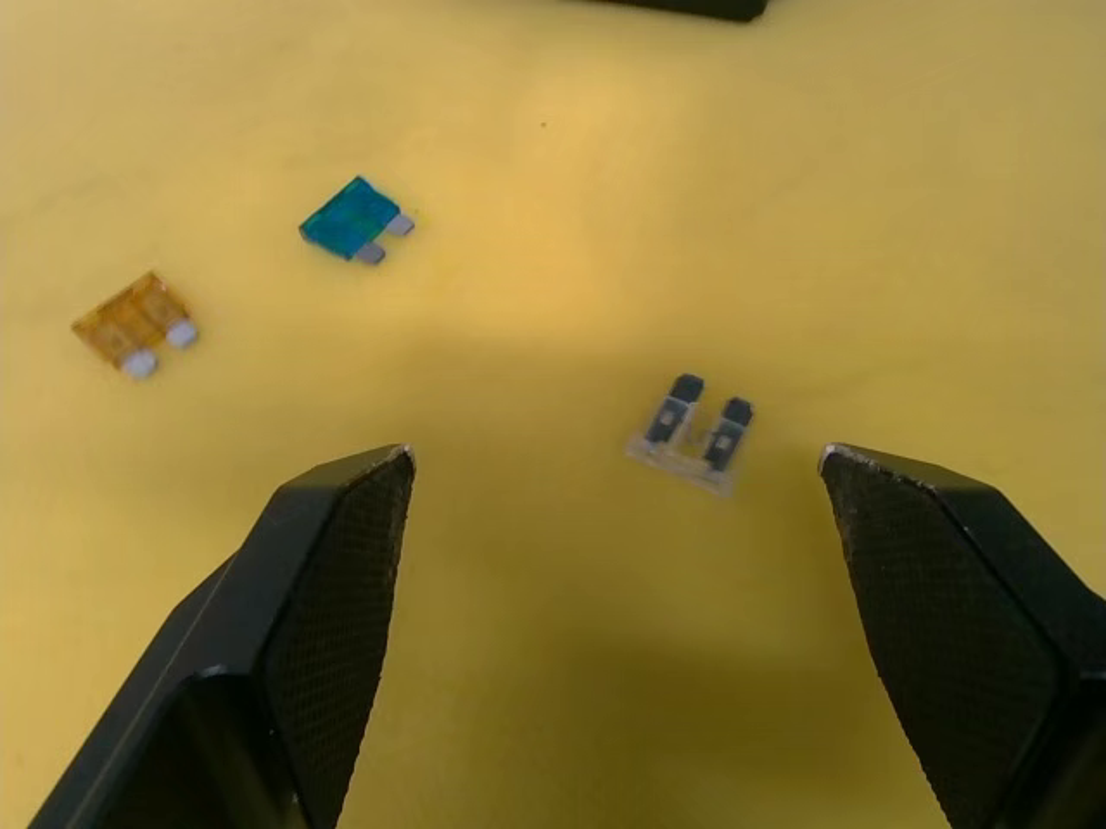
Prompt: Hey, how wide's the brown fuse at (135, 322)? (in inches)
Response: about 0.8 inches

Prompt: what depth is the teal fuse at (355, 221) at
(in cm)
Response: about 14.5 centimeters

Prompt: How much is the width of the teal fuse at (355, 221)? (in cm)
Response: about 1.7 centimeters

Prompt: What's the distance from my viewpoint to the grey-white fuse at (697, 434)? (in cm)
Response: about 11.5 centimeters

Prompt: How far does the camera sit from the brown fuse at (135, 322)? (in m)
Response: about 0.136 meters

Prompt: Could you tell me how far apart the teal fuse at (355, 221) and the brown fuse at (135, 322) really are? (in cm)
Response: about 4.9 centimeters

